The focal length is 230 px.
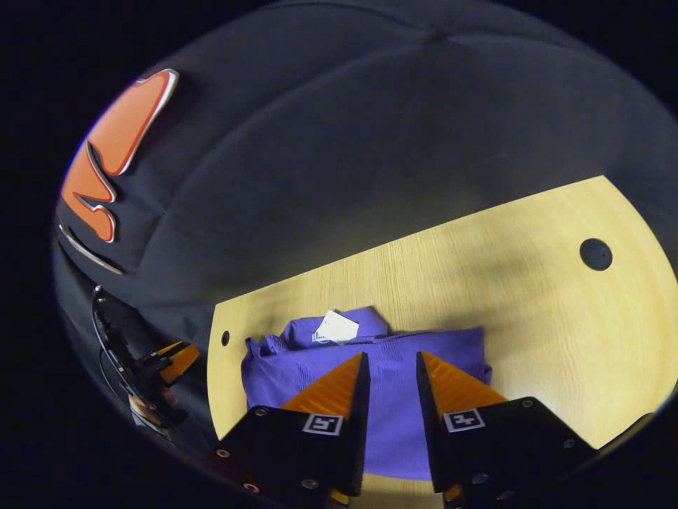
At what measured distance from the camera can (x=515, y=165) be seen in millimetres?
185

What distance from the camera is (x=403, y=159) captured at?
7.56 inches

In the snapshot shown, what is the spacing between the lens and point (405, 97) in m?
0.125

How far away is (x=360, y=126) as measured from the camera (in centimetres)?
15.4

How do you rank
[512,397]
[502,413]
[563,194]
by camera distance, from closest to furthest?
[502,413]
[512,397]
[563,194]

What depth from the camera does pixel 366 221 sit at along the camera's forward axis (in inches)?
11.87

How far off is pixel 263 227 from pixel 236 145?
0.144m

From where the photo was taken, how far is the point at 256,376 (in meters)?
0.373

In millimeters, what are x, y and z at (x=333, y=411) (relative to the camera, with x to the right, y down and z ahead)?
(-7, 76, 75)

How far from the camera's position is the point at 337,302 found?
1.268 feet

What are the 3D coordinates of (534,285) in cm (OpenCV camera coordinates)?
(23.6, 4.3, 19.7)

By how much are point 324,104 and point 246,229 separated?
0.206 m

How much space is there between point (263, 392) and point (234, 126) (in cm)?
45.5

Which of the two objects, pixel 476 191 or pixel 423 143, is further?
pixel 476 191

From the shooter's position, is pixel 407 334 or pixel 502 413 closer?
pixel 502 413

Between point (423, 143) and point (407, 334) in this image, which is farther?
point (407, 334)

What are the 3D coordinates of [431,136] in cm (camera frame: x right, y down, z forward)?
(7.5, -11.9, 16.2)

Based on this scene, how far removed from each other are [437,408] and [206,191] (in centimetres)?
27.0

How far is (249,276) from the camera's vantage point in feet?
1.492

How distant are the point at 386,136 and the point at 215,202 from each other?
0.193 meters

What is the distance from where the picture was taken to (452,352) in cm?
21.9

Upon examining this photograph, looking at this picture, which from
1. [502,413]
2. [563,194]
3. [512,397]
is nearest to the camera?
[502,413]

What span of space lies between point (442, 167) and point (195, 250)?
0.375 meters
